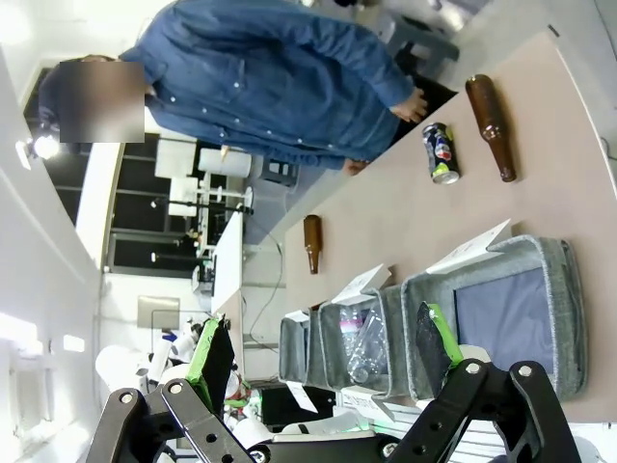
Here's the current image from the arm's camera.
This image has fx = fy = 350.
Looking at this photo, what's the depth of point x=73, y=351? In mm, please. About 3527 mm.
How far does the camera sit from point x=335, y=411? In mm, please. That's 1124 mm.
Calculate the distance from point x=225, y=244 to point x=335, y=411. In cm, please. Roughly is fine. Roughly 166 cm in a straight line.
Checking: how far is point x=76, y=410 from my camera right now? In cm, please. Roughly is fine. Looks like 323 cm.
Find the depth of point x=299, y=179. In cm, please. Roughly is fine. Estimated at 338 cm.
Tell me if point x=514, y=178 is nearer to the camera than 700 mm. yes
